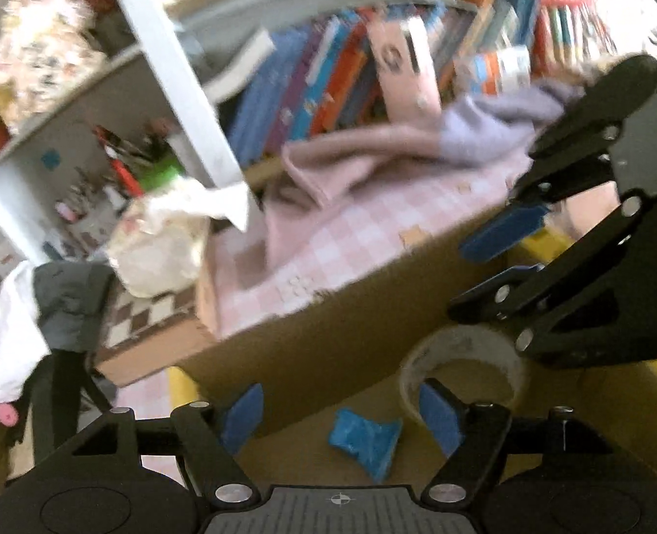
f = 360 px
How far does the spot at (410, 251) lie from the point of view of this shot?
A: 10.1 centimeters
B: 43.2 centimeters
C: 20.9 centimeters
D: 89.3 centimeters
C
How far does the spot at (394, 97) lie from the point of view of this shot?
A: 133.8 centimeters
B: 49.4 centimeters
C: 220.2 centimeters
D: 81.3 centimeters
B
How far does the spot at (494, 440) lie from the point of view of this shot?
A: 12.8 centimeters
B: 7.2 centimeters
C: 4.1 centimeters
B
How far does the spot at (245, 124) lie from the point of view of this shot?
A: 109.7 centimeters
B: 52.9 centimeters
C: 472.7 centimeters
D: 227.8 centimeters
B
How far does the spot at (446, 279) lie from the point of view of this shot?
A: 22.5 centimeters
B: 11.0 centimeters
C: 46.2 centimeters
A
